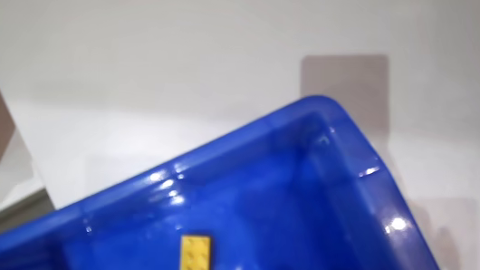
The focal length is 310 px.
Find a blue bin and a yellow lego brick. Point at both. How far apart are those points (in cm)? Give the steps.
Blue bin: pixel (303, 212), depth: about 18.9 cm
Yellow lego brick: pixel (195, 251), depth: about 19.0 cm
Gap across the image: about 7.0 cm
Depth gap = 19.0 - 18.9 = 0.1 cm
Straight-line distance = sqrt(gap across the image^2 + depth gap^2) = sqrt(7.0^2 + 0.1^2) = 7.0 cm
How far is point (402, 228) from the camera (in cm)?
12.0
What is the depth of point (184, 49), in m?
0.212
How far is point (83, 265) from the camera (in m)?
0.212
